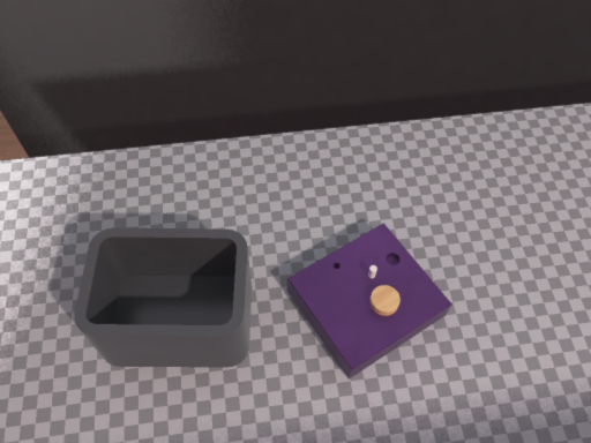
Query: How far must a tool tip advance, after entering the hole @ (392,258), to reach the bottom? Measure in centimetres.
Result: 0.5
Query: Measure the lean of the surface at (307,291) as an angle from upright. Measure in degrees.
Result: 90
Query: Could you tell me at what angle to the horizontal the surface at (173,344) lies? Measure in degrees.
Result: 90
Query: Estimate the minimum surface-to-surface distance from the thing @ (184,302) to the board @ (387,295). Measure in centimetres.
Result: 2.4
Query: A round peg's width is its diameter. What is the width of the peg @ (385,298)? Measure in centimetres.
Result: 1.8
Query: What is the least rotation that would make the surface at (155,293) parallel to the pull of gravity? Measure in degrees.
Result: 90
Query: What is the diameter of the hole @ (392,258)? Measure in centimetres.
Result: 0.9
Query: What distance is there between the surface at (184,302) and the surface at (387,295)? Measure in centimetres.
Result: 13.5
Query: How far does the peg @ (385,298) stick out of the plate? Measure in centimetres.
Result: 0.6
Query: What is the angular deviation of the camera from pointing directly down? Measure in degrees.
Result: 31
